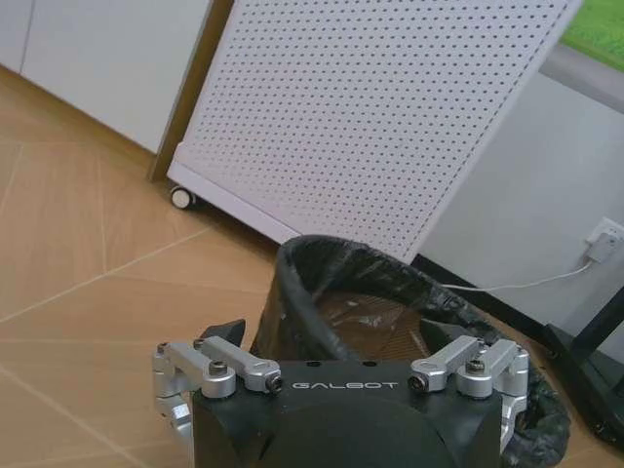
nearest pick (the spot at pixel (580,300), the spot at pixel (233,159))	The spot at pixel (233,159)
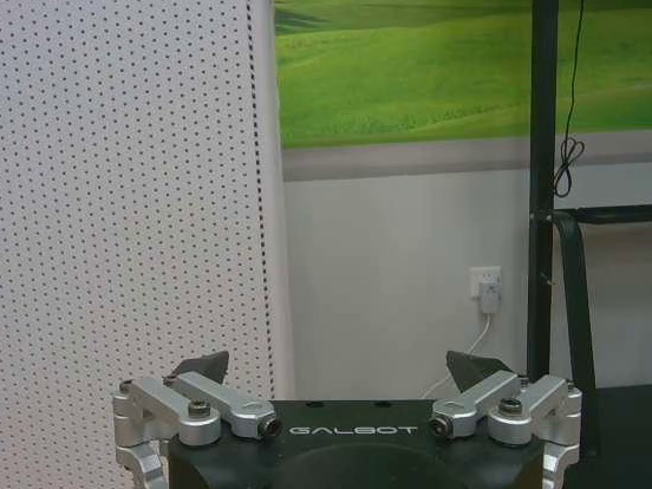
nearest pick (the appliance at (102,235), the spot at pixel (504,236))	The appliance at (102,235)
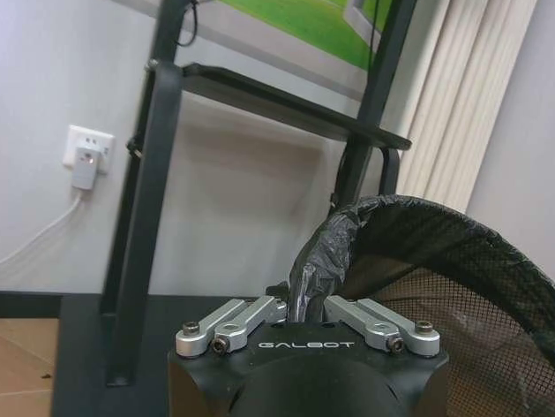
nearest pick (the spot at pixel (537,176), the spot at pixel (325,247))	The spot at pixel (325,247)
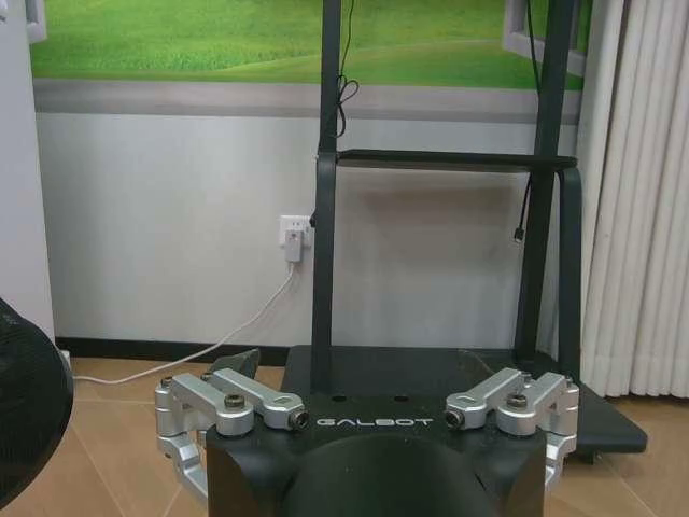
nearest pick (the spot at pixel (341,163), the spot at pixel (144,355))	The spot at pixel (341,163)
